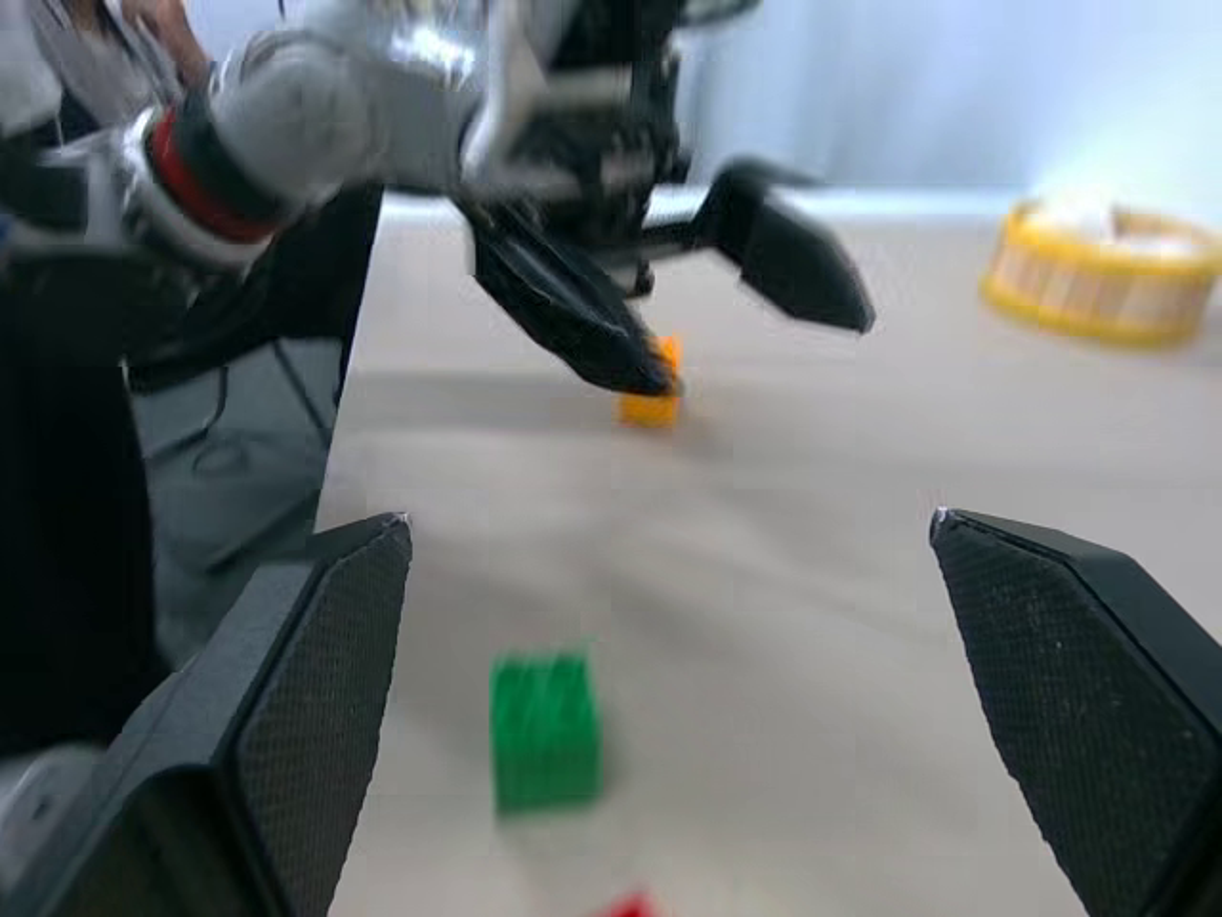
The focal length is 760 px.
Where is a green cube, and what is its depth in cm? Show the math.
Location: (545, 715)
Edges: (541, 659), (550, 807)
Size in pixels = sqrt((550 - 541)^2 + (807 - 659)^2) = 148 px
Actual size ≈ 4.2 cm
Distance from the camera = focal length * actual size / size in pixels = 760 * 4.2 / 148 = 21.6 cm
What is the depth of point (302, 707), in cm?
6.7
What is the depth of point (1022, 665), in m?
0.082
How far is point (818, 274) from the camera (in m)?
0.237
